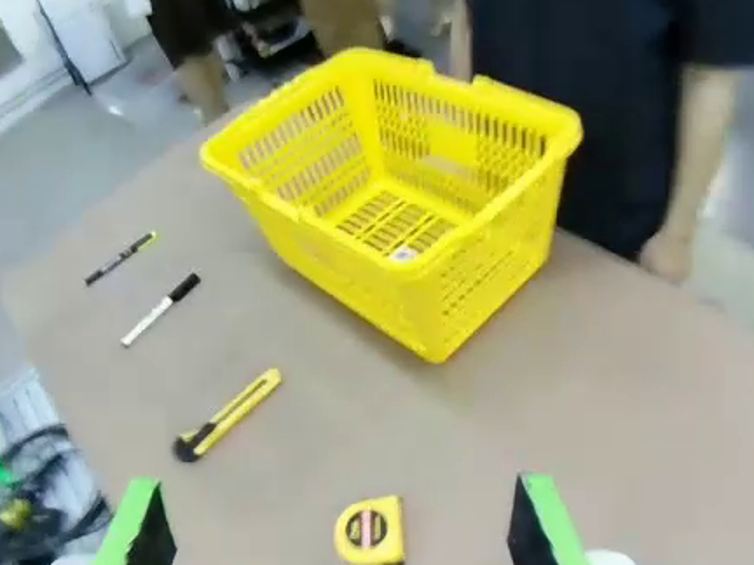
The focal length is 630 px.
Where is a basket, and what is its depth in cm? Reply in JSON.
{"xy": [395, 196], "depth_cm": 83.7}
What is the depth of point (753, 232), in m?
1.772
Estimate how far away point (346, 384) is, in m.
0.662
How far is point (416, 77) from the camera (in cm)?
69.4
